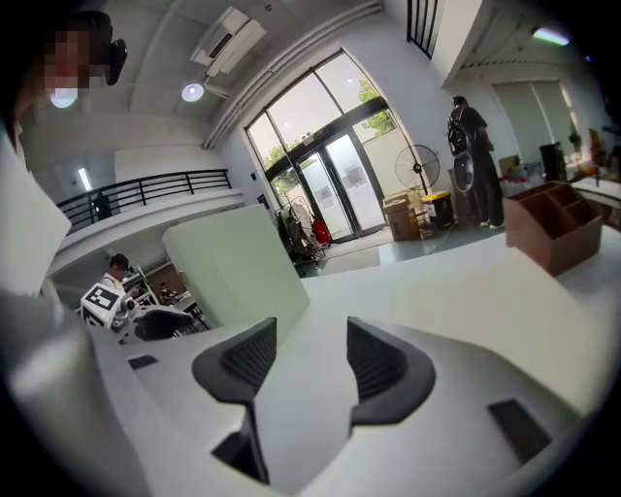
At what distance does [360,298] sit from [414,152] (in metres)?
3.175

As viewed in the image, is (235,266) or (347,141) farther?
(347,141)

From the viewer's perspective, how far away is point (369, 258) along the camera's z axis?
2252 millimetres

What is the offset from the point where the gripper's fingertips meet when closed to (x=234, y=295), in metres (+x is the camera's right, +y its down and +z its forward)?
(-0.142, 0.049, 0.152)

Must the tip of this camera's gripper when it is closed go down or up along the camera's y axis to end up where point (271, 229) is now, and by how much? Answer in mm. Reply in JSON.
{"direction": "up", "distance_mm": 91}

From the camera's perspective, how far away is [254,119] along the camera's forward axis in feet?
11.371

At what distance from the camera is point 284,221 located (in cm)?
361.0

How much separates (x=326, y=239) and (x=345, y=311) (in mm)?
3084

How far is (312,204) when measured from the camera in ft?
11.990

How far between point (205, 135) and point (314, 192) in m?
4.381

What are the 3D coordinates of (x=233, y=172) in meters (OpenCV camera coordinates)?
(-2.449, -2.264, 4.056)

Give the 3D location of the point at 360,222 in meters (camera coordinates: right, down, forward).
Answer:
(1.195, -0.496, 3.366)

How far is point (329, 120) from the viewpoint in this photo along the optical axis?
2730 millimetres

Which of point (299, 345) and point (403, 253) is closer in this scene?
point (299, 345)

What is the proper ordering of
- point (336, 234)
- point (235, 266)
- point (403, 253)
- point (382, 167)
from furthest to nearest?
point (336, 234) → point (382, 167) → point (403, 253) → point (235, 266)

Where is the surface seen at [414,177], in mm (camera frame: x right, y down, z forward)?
(2064, -1314, 2380)

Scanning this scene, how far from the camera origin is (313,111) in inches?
109.18

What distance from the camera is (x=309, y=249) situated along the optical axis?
306.7cm

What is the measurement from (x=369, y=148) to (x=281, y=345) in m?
3.514

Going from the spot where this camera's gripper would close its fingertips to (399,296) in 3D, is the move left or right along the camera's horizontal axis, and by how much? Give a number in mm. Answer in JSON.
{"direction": "right", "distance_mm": 209}

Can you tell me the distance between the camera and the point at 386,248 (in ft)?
7.377

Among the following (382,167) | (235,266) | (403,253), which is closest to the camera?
(235,266)

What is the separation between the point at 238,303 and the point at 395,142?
3.560 meters

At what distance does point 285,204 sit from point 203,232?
389.0 centimetres

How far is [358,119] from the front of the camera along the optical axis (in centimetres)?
245.7

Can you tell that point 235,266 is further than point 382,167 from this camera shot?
No

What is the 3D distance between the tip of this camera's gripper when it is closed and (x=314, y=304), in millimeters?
336
